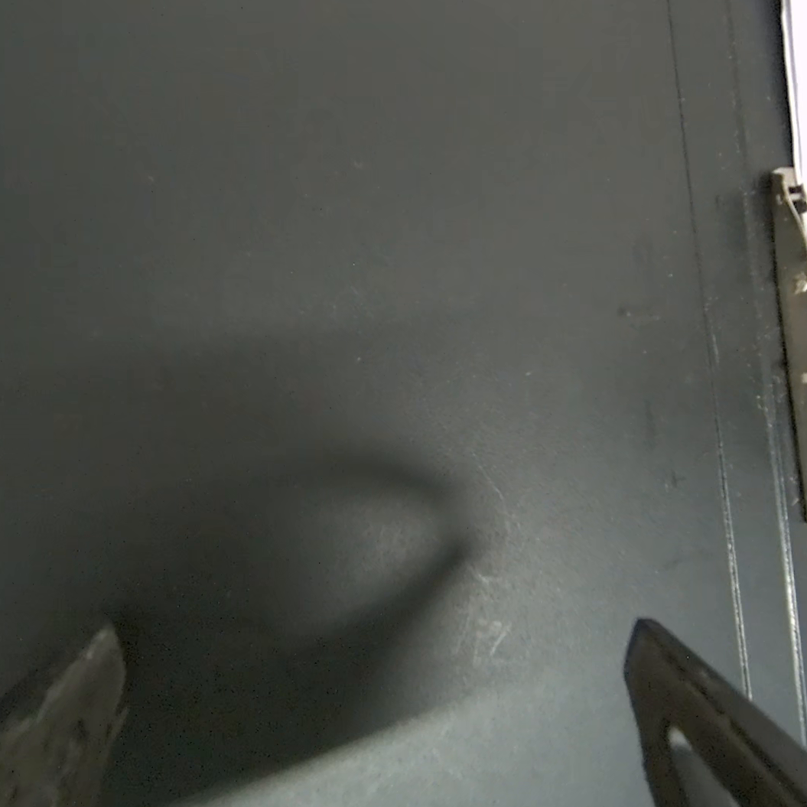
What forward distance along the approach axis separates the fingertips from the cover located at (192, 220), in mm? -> approx. 42 mm
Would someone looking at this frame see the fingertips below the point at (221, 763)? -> no
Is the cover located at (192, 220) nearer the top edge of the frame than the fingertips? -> yes
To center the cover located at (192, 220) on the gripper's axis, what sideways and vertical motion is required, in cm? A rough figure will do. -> 3 cm to the left, 6 cm up
